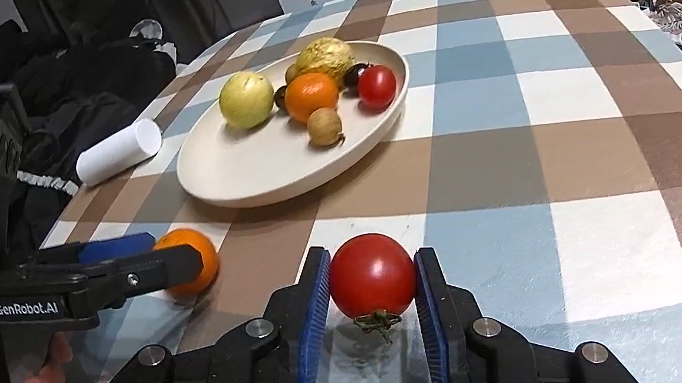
Question: Which has the larger depth value, the checked tablecloth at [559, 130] or the red tomato?
Answer: The checked tablecloth

Question: how wide the red tomato is?
Answer: About 3.1cm

